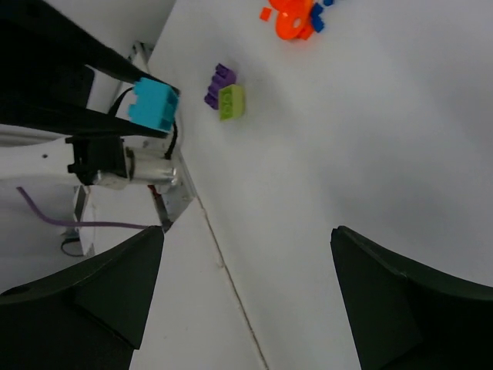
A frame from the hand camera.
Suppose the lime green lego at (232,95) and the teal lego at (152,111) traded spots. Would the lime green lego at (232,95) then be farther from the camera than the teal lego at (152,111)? No
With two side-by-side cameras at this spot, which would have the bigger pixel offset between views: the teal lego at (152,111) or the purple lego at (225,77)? The teal lego
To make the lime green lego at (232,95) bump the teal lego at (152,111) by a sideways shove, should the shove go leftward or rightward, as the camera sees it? Leftward
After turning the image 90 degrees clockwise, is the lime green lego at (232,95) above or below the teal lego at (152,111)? Below
